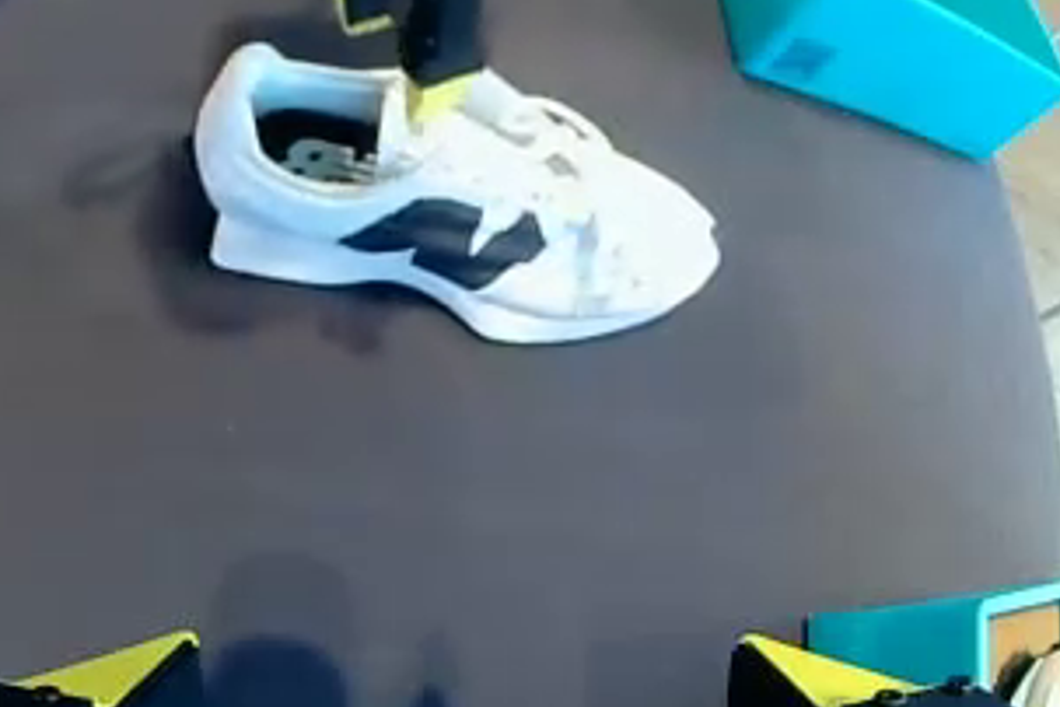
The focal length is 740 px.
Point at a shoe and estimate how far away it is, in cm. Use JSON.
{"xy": [505, 211], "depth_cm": 34.2}
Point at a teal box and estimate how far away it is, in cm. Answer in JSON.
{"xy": [949, 61], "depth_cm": 46.1}
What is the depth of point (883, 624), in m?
0.341
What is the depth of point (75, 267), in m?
0.366
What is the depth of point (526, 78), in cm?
47.1
